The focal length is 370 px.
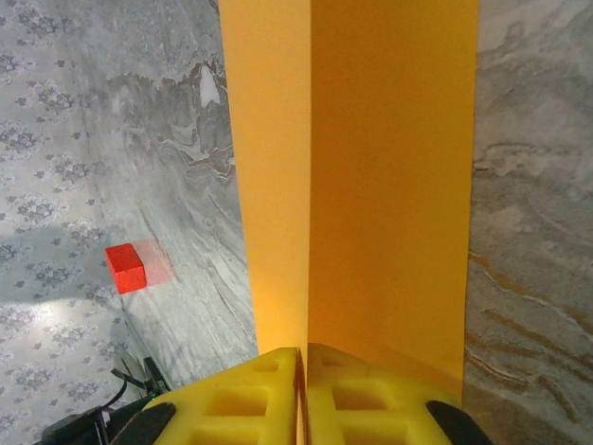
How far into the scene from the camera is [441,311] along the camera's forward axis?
80mm

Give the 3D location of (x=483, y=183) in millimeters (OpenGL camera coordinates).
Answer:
(36, 8, -71)

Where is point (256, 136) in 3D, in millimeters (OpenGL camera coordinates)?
(-15, 31, -135)

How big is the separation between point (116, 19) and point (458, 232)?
1.016ft

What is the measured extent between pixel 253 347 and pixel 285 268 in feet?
0.23

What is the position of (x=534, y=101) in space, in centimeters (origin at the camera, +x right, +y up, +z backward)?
(4.0, 2.0, -6.1)

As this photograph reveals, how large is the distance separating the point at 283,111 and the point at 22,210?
65.0cm

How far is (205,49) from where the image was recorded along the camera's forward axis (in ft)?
0.53

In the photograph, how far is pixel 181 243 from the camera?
26.0 cm

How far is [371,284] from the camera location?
0.08 meters

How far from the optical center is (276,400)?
6.5 centimetres

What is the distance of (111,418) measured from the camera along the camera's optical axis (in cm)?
41.8

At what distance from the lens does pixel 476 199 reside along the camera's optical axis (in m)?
0.07

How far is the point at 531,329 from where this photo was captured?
2.72 inches

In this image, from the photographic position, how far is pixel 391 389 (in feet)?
0.22

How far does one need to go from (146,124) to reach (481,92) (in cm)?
25.2

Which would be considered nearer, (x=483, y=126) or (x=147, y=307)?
(x=483, y=126)

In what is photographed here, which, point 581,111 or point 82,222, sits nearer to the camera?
point 581,111

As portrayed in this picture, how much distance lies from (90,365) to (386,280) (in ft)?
2.53

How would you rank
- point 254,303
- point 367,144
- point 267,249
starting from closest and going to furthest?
1. point 367,144
2. point 267,249
3. point 254,303

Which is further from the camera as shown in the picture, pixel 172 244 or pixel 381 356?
pixel 172 244

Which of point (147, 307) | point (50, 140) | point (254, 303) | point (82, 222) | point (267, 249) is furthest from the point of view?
point (82, 222)

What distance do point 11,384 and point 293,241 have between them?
0.73 meters
